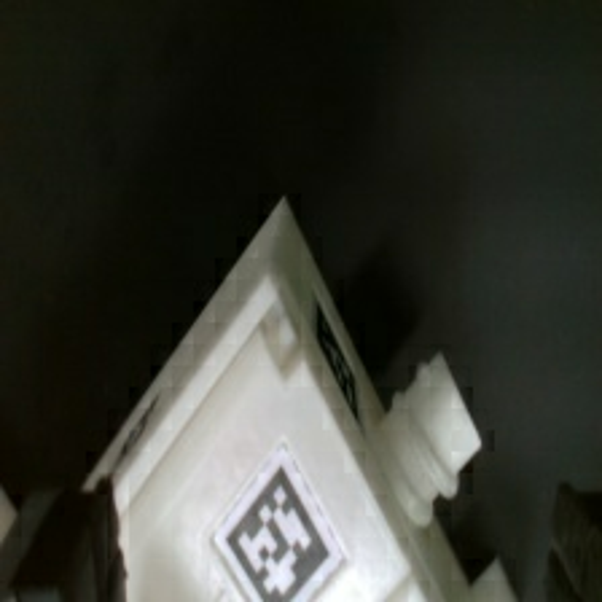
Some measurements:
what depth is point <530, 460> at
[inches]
6.7 in.
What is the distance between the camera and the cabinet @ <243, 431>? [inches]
4.2 in.
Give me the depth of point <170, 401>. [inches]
4.4 in.
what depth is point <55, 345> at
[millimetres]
166 mm.
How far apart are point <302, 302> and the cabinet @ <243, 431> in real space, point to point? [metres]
0.027 m.
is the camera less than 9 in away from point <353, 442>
Yes.
